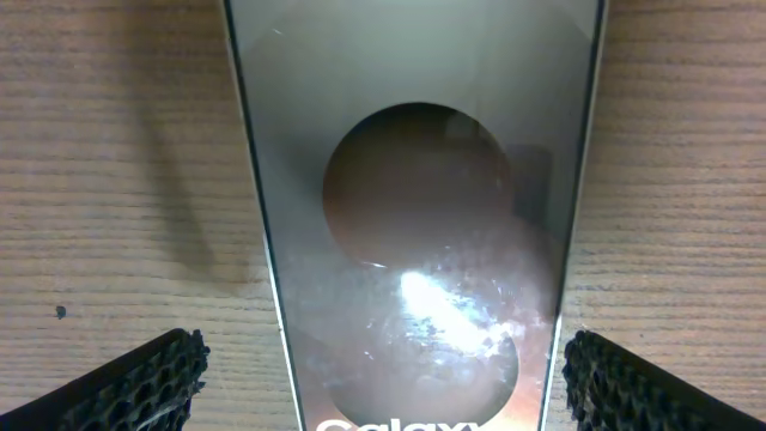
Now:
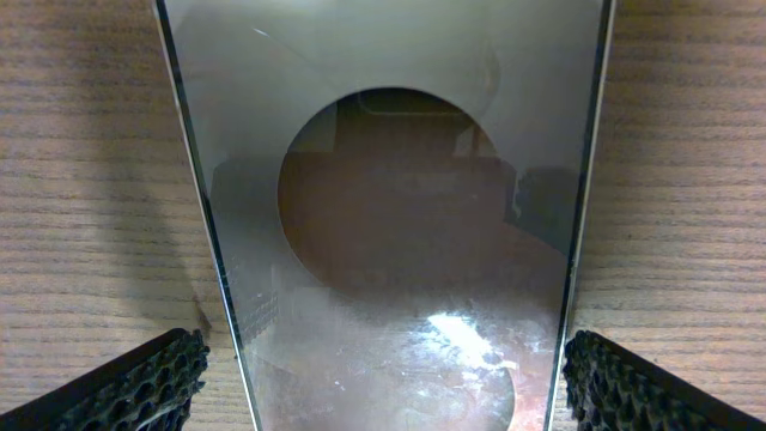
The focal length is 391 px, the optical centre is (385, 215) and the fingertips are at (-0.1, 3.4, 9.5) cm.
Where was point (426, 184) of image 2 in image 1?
[444, 183]
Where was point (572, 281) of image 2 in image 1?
[568, 267]
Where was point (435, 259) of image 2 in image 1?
[450, 246]
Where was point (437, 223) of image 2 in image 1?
[452, 216]
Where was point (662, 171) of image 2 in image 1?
[645, 172]
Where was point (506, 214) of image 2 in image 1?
[511, 208]
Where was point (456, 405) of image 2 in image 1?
[468, 372]
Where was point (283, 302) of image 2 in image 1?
[322, 281]
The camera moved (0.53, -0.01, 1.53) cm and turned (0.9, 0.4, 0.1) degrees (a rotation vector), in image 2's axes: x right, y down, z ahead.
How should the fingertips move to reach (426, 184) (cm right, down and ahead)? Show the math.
Same point in image 1: (444, 183)
Lens distortion: small
Corrected for the turn = (444, 183) rotated by (-0.9, -0.4, -0.1) degrees = (441, 189)
Parallax in x = 441 − 426 = 15 px
Pixels from centre = 441 − 385 = 56 px
Depth = (focal length × move right − pixels from centre × move ahead) ÷ parallax = (391 × 0.53 − 56 × 1.53) ÷ 15 = (207.23 − 85.68) ÷ 15 = 121.55 ÷ 15 = 8.1 cm
Right of the camera = (x − centre x) × depth ÷ focal length = (426 − 385) × 8.1 ÷ 391 = 0.8 cm
Down from the camera = (y − centre y) × depth ÷ focal length = (184 − 215) × 8.1 ÷ 391 = -0.6 cm
From the fingertips = (right, down, depth) − fingertips = (0.8, -0.6, 8.1) − (-0.1, 3.4, 9.5) = (0.9, -4.0, -1.4) cm
Between the fingers? no
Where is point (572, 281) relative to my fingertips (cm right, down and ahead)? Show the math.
Same point in image 1: (568, 267)
Lens distortion: small
Corrected for the turn = (568, 267) rotated by (-0.9, -0.4, -0.1) degrees = (565, 273)
Parallax in y = 273 − 281 = -8 px, too small to triangulate
Depth ≈ 9.2 cm
Right of the camera = (x − centre x) × depth ÷ focal length = (572 − 385) × 9.2 ÷ 391 = 4.4 cm
Down from the camera = (y − centre y) × depth ÷ focal length = (281 − 215) × 9.2 ÷ 391 = 1.6 cm
From the fingertips = (right, down, depth) − fingertips = (4.4, 1.6, 9.2) − (-0.1, 3.4, 9.5) = (4.5, -1.8, -0.3) cm
Between the fingers? no
